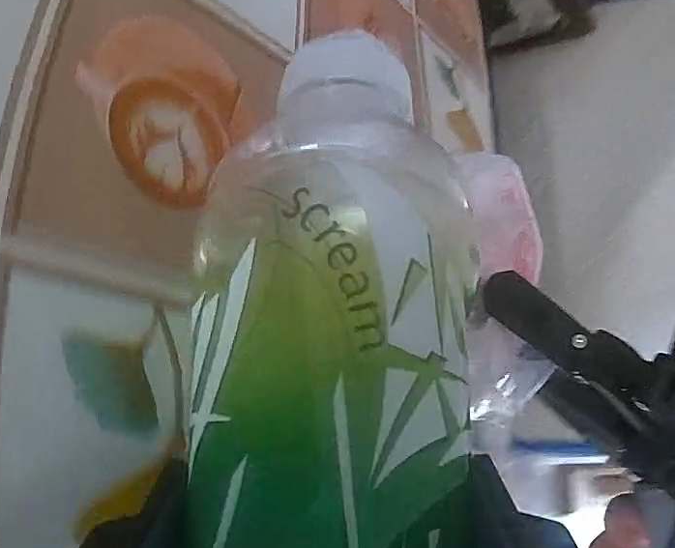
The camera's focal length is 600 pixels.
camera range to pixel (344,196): 11.3 cm
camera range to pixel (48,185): 12.3 cm
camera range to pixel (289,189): 11.3 cm
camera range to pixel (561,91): 175.5 cm
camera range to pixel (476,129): 35.7 cm
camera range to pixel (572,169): 165.6 cm
